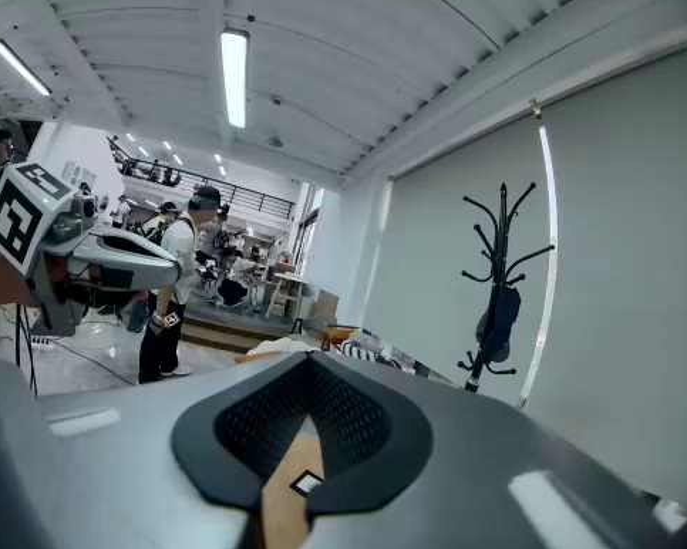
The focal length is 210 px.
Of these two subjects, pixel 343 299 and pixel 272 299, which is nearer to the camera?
pixel 343 299

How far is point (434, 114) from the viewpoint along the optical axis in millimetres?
1528

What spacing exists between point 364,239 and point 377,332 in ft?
3.447

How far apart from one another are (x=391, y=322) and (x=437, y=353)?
0.612m

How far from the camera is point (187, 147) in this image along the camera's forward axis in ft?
8.066

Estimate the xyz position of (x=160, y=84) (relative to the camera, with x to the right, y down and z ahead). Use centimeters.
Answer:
(-210.4, -222.3, 138.2)

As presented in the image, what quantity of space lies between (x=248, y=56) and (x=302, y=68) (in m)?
0.574

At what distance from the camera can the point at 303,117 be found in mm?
2073

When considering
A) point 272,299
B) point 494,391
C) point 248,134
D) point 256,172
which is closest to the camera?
point 494,391

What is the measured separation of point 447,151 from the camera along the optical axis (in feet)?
5.674

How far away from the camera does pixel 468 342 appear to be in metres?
1.319

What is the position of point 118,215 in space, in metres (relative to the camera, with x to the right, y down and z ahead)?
(-4.299, -1.045, 2.713)

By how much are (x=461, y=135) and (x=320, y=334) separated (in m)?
2.665

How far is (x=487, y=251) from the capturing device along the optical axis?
1.309m

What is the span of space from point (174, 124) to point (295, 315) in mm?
3781

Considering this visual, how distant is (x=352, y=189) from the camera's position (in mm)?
3160

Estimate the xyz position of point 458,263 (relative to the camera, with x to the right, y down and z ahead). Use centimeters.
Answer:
(85.0, -6.6, 152.0)

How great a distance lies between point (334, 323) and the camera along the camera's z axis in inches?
106.62

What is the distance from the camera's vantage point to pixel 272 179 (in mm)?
4358

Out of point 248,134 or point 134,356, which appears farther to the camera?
point 248,134

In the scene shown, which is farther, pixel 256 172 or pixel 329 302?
pixel 256 172

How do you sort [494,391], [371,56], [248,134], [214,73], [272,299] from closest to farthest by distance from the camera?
[494,391] < [371,56] < [214,73] < [248,134] < [272,299]

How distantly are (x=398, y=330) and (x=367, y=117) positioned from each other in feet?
7.153
